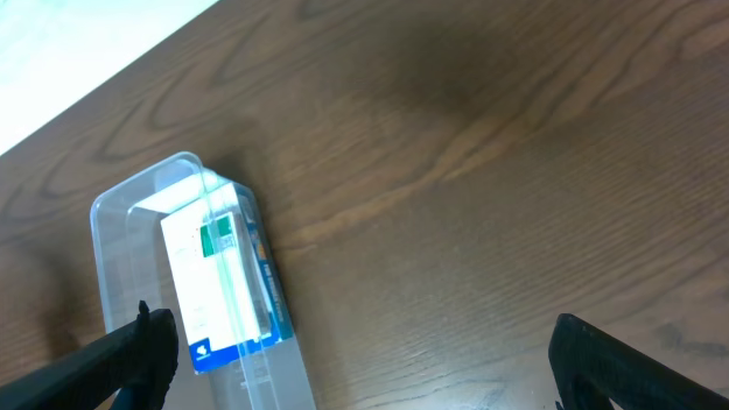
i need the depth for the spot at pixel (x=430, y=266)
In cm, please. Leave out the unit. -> 35.1
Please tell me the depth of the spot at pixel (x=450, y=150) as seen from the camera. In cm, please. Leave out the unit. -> 36.1
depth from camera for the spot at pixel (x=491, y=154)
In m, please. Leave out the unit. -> 0.349
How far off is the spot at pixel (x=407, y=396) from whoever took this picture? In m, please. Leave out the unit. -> 0.340
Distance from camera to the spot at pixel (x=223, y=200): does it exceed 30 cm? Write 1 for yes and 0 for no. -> 1
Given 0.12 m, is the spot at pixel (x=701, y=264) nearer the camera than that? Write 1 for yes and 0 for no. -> 0
